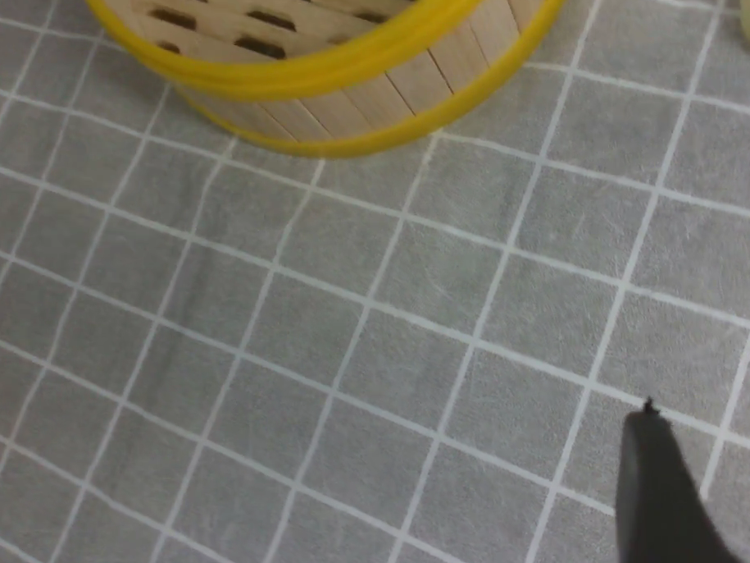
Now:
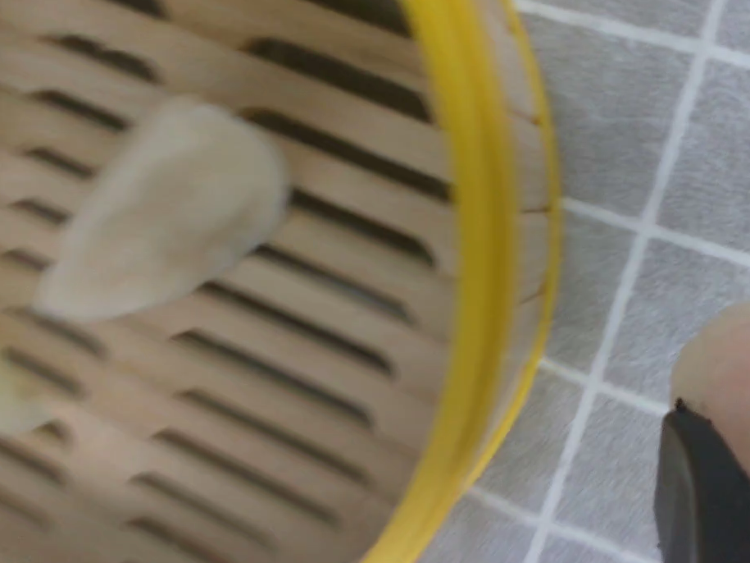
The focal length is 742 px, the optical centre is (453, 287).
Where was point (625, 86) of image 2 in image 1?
out of view
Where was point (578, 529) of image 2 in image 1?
[615, 76]
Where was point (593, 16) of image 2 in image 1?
out of view
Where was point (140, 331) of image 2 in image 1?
out of view
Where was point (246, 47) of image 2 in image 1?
out of view
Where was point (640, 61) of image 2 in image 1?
out of view
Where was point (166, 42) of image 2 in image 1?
out of view
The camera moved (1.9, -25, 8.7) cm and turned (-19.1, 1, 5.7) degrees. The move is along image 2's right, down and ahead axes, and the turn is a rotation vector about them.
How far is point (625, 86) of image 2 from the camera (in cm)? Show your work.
Same point in image 1: out of view, so can't triangulate
Depth ≈ 15.9 cm
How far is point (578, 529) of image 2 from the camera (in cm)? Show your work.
Same point in image 1: (615, 76)
Lens distortion: small
With the camera's turn undone = (615, 76) rotated by (19.1, -1, -5.7) degrees = (590, -249)
Shift in y = -249 - 529 = -778 px
Pixels from centre = -249 - 287 = -536 px
Depth = (focal length * move down - pixels from centre * move ahead) / shift = (742 * (-25) - (-536) * 8.7) / (-778) = (-18550 - (-4663.2)) / (-778) = -13886.8 / (-778) = 17.8 cm
